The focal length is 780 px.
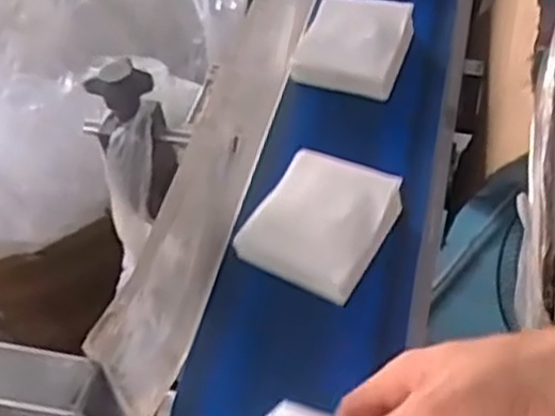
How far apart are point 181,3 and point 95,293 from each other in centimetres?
40.6

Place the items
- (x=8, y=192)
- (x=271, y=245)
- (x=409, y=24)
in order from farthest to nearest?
(x=8, y=192), (x=409, y=24), (x=271, y=245)

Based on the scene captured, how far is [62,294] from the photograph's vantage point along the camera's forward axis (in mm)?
993

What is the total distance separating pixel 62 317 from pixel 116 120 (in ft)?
1.575

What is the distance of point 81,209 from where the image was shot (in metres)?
0.912

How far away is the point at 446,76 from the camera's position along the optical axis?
746 mm

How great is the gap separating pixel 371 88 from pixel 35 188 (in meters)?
0.399

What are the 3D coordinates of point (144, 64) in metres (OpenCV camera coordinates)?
(-0.154, -0.170, 0.943)

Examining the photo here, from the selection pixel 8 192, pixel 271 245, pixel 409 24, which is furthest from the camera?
pixel 8 192

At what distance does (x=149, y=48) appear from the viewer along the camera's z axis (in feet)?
3.478

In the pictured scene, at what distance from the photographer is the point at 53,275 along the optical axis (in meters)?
0.962

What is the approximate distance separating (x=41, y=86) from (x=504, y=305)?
799mm

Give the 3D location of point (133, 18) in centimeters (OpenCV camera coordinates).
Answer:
(-18.4, -24.8, 104.1)

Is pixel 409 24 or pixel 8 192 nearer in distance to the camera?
pixel 409 24

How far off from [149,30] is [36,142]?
0.791 ft

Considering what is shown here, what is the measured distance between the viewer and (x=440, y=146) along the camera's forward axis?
0.717 m

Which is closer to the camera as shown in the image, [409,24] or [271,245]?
[271,245]

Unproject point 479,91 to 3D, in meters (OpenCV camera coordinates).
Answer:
(0.203, -0.118, 0.760)

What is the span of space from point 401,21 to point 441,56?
0.063m

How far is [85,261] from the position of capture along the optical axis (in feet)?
3.151

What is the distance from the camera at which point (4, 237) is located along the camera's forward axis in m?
0.949

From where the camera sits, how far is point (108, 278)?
99.2cm
